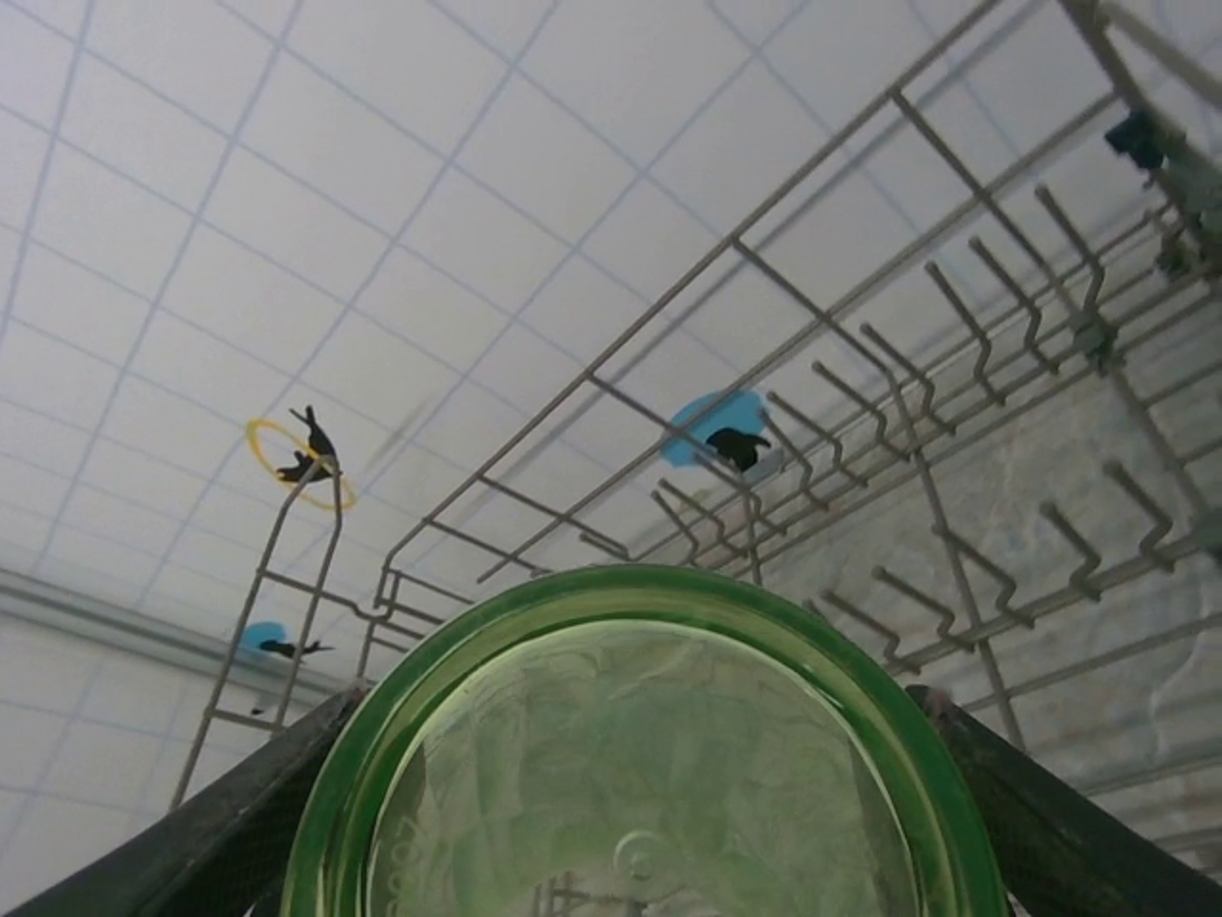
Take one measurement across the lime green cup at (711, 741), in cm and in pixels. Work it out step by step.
Actual size ≈ 6.6 cm
Opposite edges: (338, 741), (940, 741)
Size in pixels = 940 − 338 = 602 px
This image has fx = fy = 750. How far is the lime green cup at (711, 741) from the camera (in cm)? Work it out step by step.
Depth = focal length × actual size ÷ size in pixels = 750 × 6.6 ÷ 602 = 8.2 cm
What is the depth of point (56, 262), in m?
0.445
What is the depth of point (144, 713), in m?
0.722
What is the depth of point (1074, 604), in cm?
31.2
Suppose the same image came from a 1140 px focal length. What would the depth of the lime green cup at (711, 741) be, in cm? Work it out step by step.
Depth = focal length × actual size ÷ size in pixels = 1140 × 6.6 ÷ 602 = 12.5 cm
